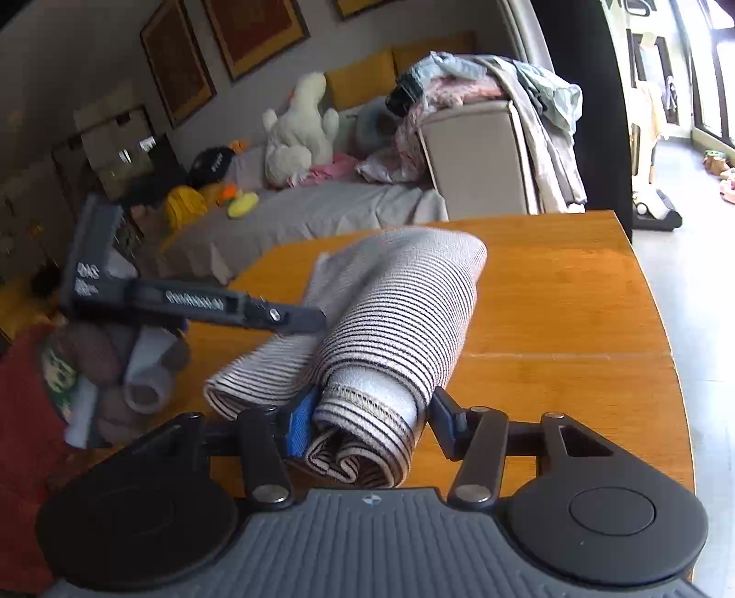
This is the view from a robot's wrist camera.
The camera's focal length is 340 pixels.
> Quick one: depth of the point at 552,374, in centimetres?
21 cm from the camera.
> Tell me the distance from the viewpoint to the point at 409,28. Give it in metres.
Roughly 1.19 m.
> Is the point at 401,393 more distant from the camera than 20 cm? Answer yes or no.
No
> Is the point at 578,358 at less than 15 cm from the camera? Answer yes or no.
No
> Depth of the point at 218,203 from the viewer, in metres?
It's 1.91 m away.
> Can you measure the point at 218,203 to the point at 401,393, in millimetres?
The distance is about 2141 mm.
